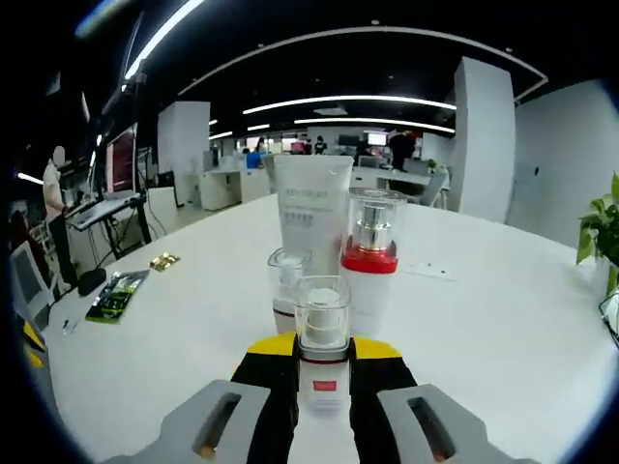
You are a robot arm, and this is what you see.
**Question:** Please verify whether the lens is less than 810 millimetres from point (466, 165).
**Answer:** no

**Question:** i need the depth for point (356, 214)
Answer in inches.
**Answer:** roughly 5.1 inches

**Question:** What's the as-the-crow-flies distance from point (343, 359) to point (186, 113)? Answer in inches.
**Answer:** roughly 193.3 inches

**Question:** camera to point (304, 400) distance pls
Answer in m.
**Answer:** roughly 0.140 metres

